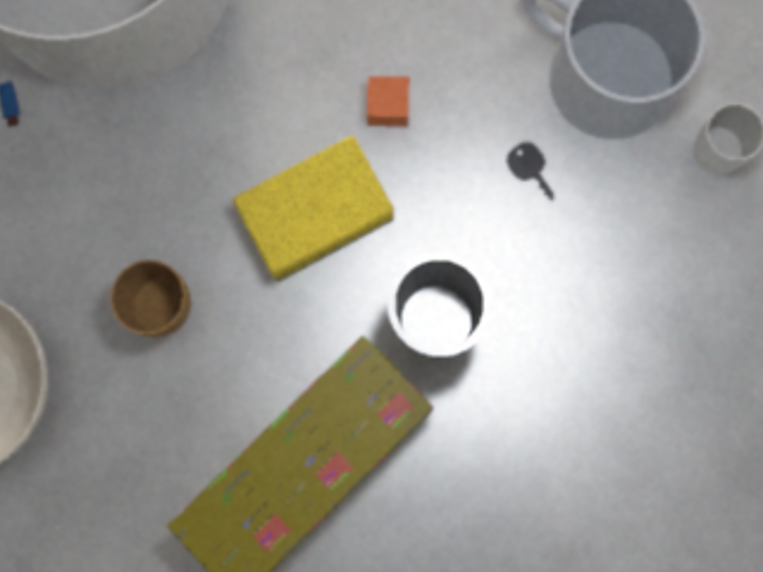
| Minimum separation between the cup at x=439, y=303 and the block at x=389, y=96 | 0.107 m |
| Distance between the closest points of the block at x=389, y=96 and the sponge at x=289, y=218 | 0.017 m |
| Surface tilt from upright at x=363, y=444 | 90 deg |
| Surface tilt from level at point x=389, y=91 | 0 deg |
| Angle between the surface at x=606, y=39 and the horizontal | 0 deg |
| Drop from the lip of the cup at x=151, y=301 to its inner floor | 0.049 m |
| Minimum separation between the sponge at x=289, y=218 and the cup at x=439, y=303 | 0.045 m |
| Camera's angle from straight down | 8 deg |
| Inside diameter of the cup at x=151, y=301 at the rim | 0.045 m |
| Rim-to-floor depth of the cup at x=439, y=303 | 0.094 m |
